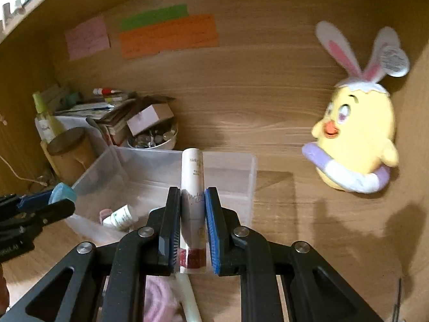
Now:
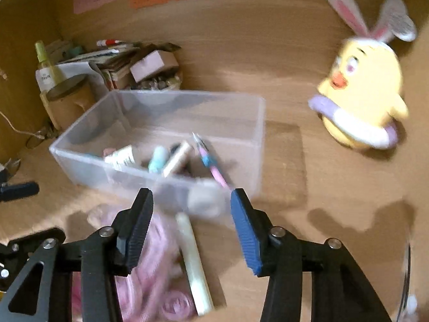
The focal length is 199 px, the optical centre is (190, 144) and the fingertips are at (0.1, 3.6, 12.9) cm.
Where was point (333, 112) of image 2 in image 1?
[324, 163]
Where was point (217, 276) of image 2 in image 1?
out of view
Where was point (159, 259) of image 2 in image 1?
[162, 312]
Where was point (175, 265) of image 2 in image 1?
[176, 315]
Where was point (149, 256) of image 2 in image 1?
[153, 309]
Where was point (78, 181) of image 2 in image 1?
[82, 234]
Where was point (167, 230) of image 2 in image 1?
[168, 290]
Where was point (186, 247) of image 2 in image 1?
[185, 299]
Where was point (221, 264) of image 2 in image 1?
[217, 312]
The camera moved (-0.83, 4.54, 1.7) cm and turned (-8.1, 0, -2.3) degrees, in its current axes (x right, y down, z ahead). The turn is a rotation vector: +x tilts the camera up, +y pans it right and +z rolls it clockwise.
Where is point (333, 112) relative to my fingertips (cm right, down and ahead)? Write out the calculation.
Match in image 1: (324, 163)
Lens distortion: too large to triangulate
Depth ≈ 21.8 cm
Right of the camera ≈ 19.4 cm
Down from the camera ≈ -4.5 cm
From the fingertips = (right, down, depth) - fingertips = (19.4, -4.5, 21.8) - (0.1, 3.6, 12.9) = (19.3, -8.1, 8.9) cm
Is that point where the fingertips would close? no
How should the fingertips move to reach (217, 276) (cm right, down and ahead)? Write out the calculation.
Match in image 1: out of view, so can't triangulate
Depth ≈ 16.3 cm
Right of the camera ≈ 2.7 cm
Down from the camera ≈ 12.9 cm
From the fingertips = (right, down, depth) - fingertips = (2.7, 12.9, 16.3) - (0.1, 3.6, 12.9) = (2.6, 9.3, 3.4) cm
Is that point where the fingertips would close? no
